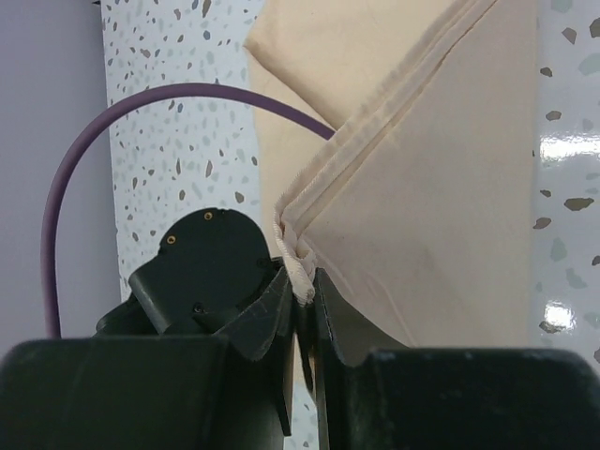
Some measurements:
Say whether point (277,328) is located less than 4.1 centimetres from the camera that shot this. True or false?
false
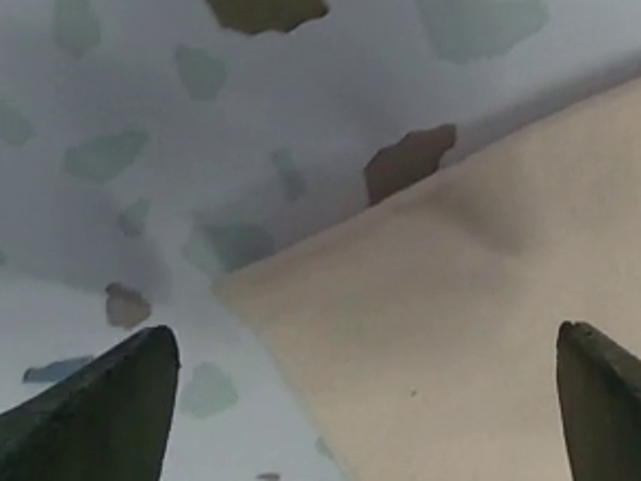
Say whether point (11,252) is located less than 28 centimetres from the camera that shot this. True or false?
true
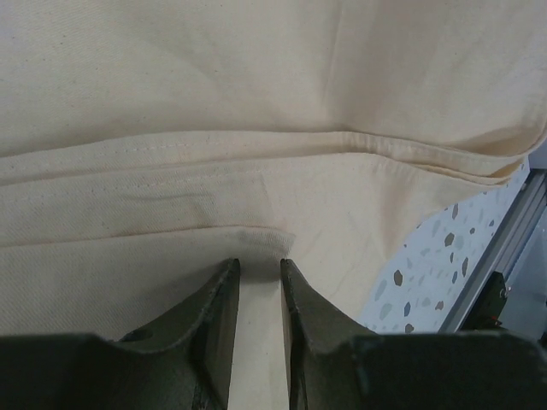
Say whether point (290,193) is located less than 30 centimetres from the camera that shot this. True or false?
true
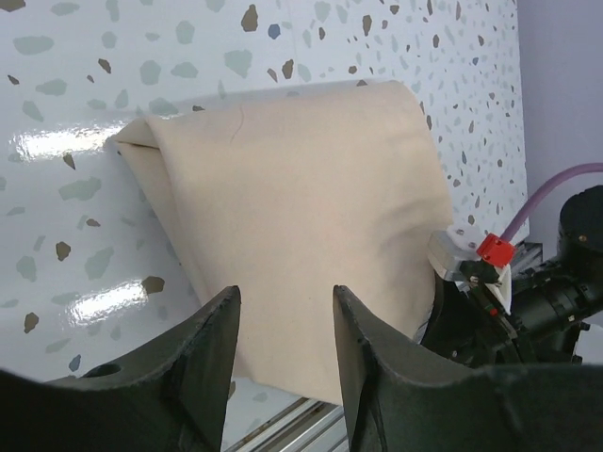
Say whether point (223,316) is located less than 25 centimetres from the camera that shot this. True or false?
true
